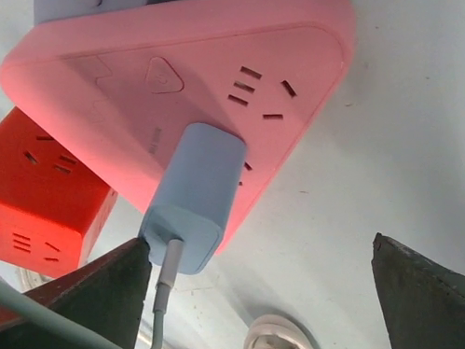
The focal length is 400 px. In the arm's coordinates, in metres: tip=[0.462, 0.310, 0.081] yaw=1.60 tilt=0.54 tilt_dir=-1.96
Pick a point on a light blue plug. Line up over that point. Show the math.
Light blue plug: pixel (188, 210)
Going straight down, the gripper lands at: (324, 164)
Gap right in the picture ≈ -0.018 m
Gap up in the picture ≈ 0.023 m (measured parallel to the ground, though from here the point appears below the landing spot)
Picture right, in the arm's axes = (cos(yaw), sin(yaw)) = (cos(1.60), sin(1.60)) = (-0.029, 1.000)
Picture up, in the arm's axes = (-sin(yaw), cos(yaw)) = (-1.000, -0.029)
Move = gap right × picture right + gap up × picture up = -0.018 × (-0.029, 1.000) + 0.023 × (-1.000, -0.029) = (-0.022, -0.019) m
New position = tip + move = (0.462, 0.310) + (-0.022, -0.019) = (0.440, 0.291) m
Length of the move = √((-0.022)² + (-0.019)²) = 0.029 m
Lined up before the move (within 0.02 m)? 0.029 ≥ 0.02, so no
